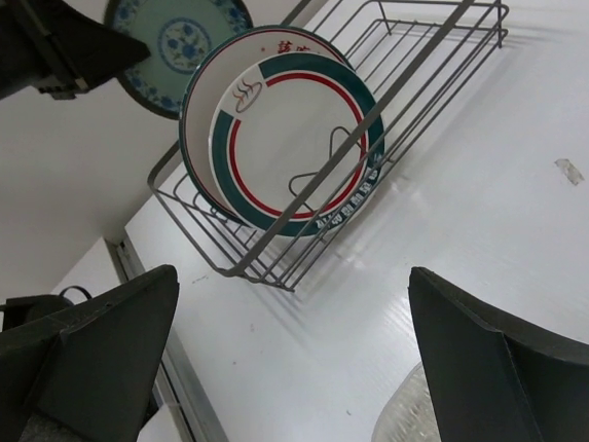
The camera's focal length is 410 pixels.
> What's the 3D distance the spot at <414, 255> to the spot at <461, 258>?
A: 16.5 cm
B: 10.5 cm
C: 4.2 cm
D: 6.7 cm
C
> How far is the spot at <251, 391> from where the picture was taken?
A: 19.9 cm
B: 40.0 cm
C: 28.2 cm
B
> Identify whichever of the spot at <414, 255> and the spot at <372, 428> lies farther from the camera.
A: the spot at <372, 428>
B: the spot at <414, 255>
B
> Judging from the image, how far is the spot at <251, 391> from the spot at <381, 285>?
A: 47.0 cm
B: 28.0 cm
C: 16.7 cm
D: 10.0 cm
C
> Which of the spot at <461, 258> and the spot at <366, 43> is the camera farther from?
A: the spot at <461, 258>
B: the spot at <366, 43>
B
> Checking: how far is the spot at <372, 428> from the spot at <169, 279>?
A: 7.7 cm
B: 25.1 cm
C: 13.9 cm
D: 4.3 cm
B
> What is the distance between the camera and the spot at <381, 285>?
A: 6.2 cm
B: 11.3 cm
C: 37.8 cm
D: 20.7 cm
C
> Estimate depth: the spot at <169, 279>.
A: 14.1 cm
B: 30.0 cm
A
